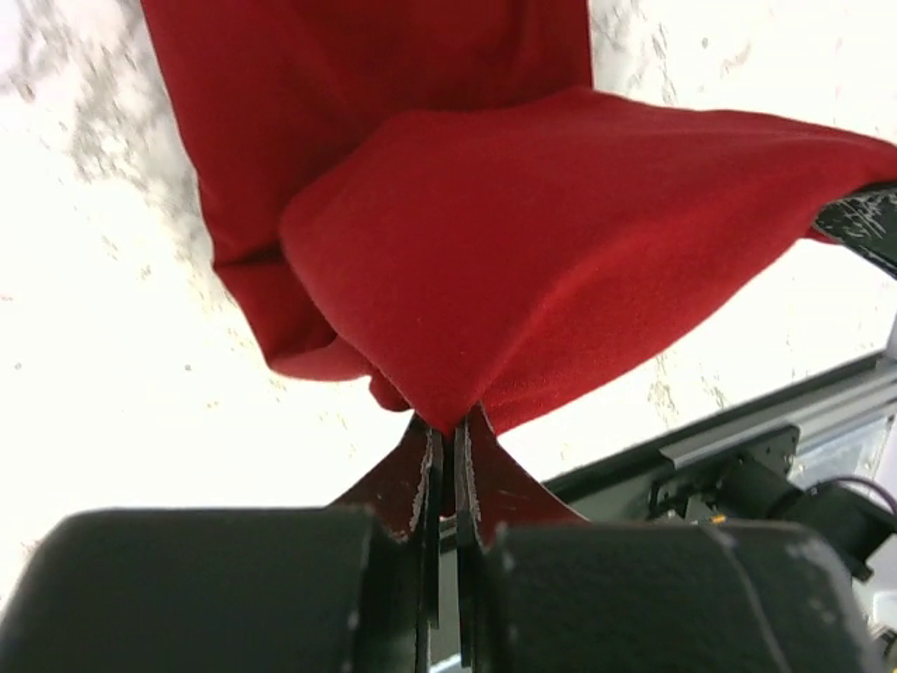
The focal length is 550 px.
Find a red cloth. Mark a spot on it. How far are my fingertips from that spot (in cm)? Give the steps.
Where the fingertips would meet: pixel (449, 407), depth ≈ 14.9 cm
Red cloth: pixel (502, 255), depth ≈ 14.6 cm
Ahead = object depth - fingertip depth = 14.6 - 14.9 = -0.3 cm
Right of the fingertips ≈ 1.4 cm
Down from the fingertips ≈ -4.1 cm
Total distance = sqrt(ahead^2 + right^2 + down^2) = sqrt((-0.3)^2 + 1.4^2 + (-4.1)^2) = 4.3 cm
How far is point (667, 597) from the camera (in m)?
0.03
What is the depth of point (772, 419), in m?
0.56
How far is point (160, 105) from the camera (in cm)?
24.0
